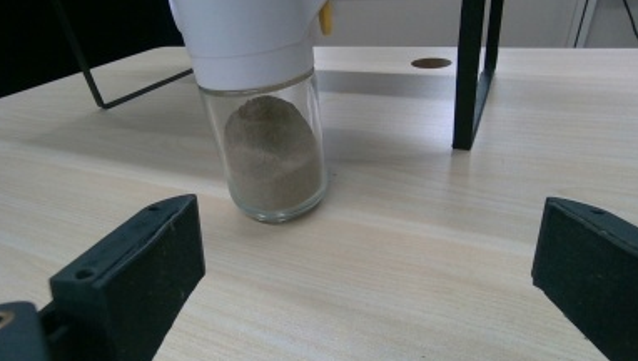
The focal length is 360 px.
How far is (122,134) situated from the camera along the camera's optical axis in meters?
0.33

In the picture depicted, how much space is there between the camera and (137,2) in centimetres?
132.3

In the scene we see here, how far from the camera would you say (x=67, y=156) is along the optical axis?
0.30 m

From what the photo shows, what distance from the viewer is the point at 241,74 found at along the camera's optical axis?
0.16 metres

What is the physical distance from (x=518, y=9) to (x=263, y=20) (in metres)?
1.38

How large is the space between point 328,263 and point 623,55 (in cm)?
43.0

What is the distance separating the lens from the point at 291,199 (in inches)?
7.71

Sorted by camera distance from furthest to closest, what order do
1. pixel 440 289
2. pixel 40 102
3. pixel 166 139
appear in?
pixel 40 102 → pixel 166 139 → pixel 440 289

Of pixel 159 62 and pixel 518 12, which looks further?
pixel 518 12

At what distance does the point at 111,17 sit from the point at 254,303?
1427 millimetres

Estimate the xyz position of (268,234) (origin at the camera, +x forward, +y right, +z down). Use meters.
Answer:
(0.196, -0.027, 0.029)

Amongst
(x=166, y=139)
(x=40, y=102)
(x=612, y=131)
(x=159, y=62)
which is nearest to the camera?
(x=612, y=131)

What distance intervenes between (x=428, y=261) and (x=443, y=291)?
1.8cm

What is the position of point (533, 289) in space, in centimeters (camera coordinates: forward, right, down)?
(14.8, 9.0, 4.6)

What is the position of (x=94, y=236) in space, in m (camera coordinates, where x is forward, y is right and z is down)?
(0.209, -0.127, 0.032)

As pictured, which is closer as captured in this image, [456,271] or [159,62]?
[456,271]

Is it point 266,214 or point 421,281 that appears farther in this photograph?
point 266,214

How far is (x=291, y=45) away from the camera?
0.16m

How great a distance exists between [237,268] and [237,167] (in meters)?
0.05

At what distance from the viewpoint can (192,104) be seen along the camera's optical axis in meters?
0.38

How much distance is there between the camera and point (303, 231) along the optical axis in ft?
0.64

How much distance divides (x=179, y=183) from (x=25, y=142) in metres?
0.20

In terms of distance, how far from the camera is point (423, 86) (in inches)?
13.84
